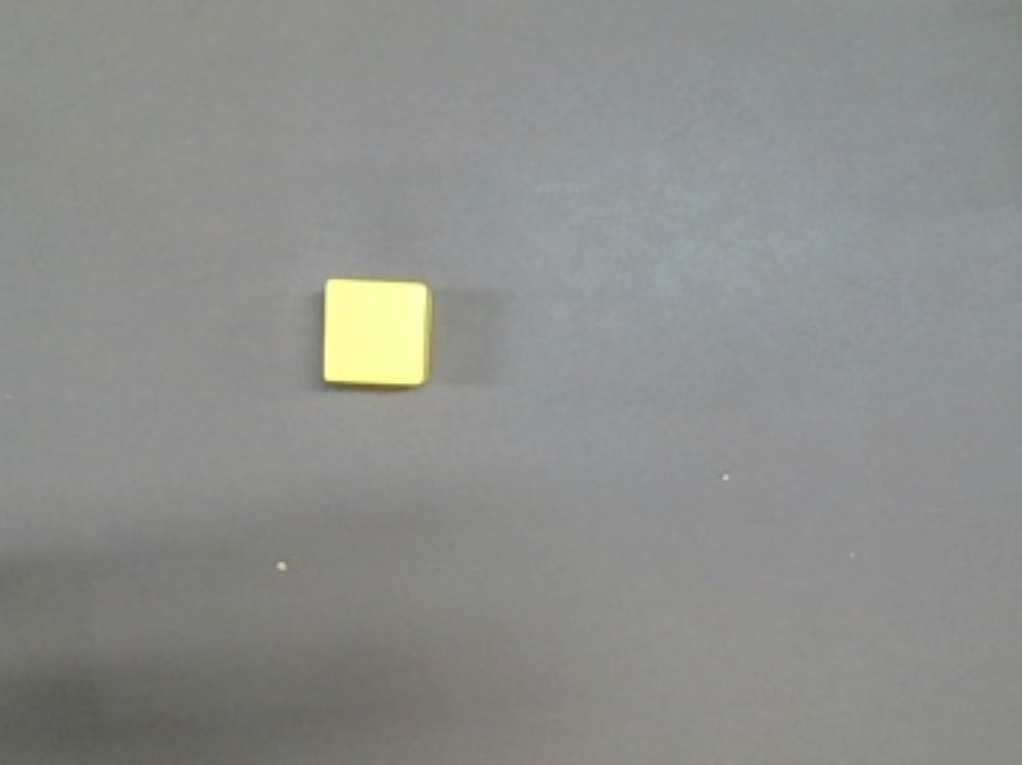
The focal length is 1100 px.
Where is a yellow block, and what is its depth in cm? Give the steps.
Location: (379, 320)
Endpoints: (378, 280), (378, 385)
Size in pixels = 385 - 280 = 105 px
Real size ≈ 5.0 cm
Depth = focal length × real size / size in pixels = 1100 × 5.0 / 105 = 52.4 cm
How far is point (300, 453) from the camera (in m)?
0.594
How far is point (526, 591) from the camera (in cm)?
60.2
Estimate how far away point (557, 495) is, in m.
0.595
